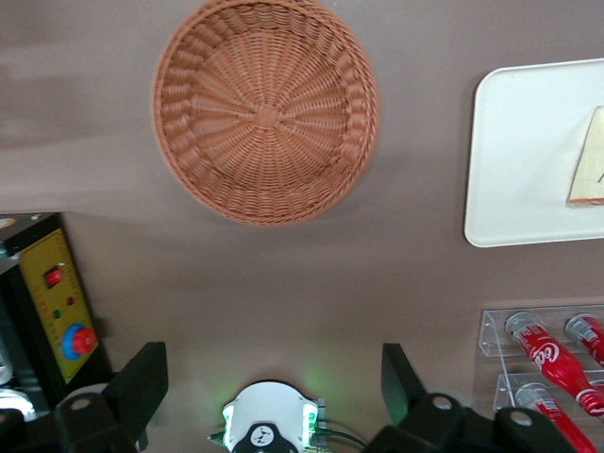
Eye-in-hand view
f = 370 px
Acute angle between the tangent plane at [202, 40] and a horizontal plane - 57°
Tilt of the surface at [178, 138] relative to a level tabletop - 57°
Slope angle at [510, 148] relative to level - 0°
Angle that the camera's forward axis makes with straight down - 22°
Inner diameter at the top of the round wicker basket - 11 in
